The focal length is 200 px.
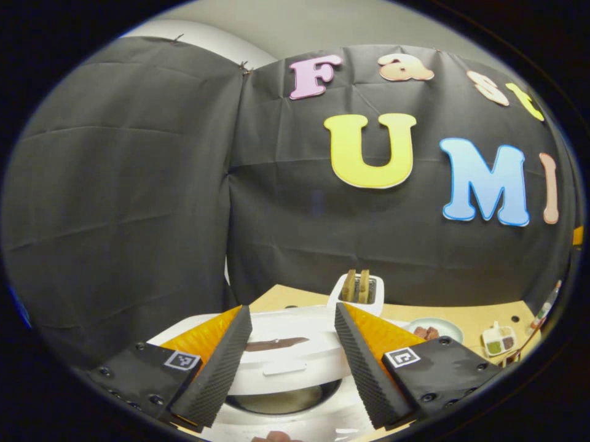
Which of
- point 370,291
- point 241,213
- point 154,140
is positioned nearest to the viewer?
point 370,291

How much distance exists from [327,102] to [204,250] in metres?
0.946

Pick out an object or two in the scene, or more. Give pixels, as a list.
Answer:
- rice cooker (287, 362)
- table (472, 319)

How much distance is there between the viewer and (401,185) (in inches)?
23.61

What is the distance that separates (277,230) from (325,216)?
9.36 inches

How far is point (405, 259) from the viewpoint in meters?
0.623

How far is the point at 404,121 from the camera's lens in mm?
556

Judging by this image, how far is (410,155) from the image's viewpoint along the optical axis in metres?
0.568

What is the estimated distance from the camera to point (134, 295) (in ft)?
1.822

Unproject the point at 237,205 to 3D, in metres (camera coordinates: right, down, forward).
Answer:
(-0.291, -0.091, 0.963)

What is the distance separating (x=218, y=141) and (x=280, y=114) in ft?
1.122

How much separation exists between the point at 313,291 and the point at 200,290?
1.801 ft

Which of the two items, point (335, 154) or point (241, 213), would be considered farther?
point (241, 213)

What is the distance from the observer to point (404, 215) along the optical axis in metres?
0.607

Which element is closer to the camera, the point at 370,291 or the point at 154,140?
the point at 370,291

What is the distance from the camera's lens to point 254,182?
2.962 ft

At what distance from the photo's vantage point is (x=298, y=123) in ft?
2.525

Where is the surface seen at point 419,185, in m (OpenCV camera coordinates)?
(0.427, -0.142, 0.568)
